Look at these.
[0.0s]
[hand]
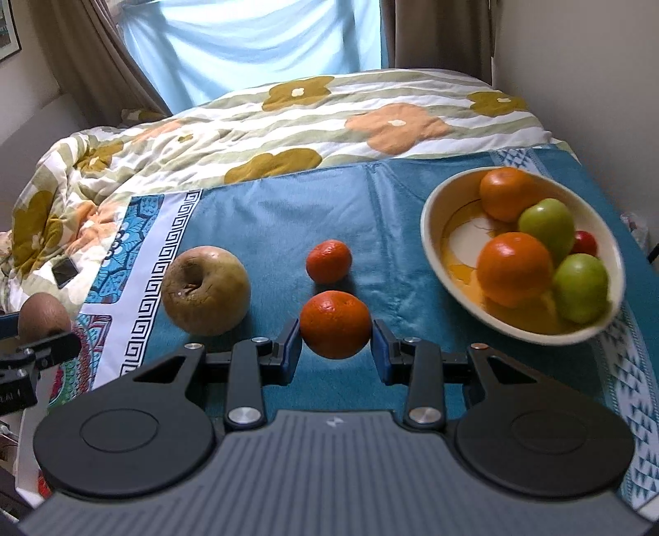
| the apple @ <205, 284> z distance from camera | 210 millimetres |
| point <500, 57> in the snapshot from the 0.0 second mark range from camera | 1032 millimetres |
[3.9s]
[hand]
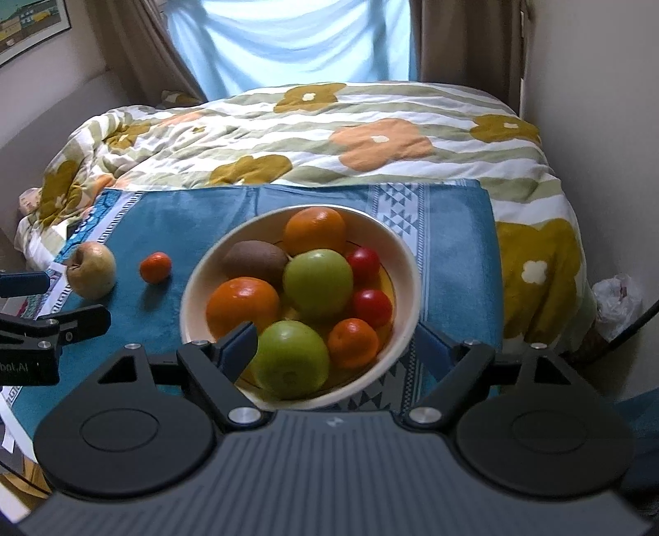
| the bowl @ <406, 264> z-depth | 248 millimetres |
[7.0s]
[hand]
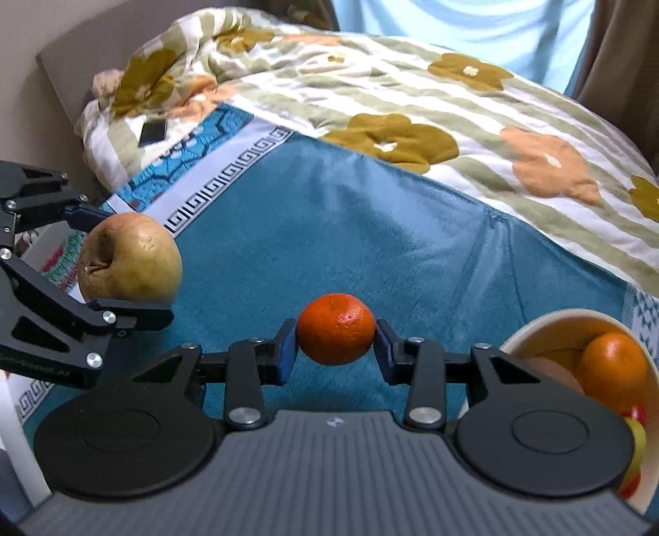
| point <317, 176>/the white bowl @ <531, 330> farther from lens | point <317, 176> |
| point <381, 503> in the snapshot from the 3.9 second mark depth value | 35 millimetres |
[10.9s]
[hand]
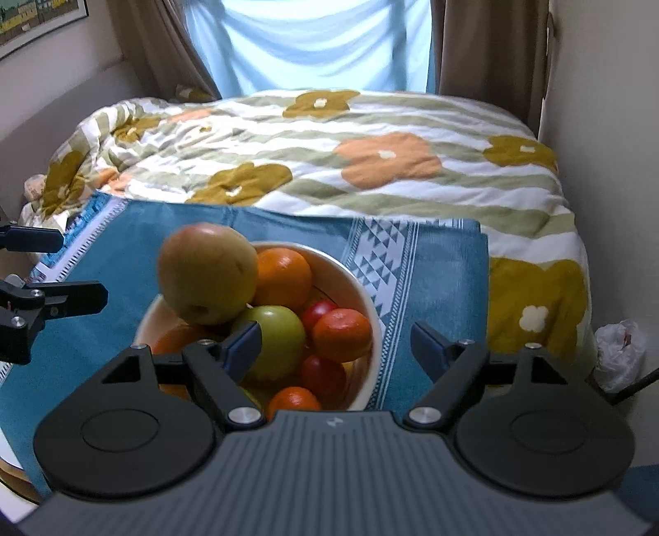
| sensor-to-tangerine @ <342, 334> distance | 190 millimetres |
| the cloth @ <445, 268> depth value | 272 millimetres |
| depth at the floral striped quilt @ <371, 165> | 754 millimetres |
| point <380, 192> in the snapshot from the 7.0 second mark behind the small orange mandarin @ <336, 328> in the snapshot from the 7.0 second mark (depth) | 144 millimetres |
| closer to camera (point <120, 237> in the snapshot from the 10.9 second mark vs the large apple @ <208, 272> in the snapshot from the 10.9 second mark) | the large apple @ <208, 272> in the snapshot from the 10.9 second mark |
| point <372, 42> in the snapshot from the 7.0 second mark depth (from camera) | 948 millimetres |
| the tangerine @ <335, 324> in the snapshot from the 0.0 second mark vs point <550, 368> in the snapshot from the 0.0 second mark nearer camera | the tangerine @ <335, 324> in the snapshot from the 0.0 second mark |
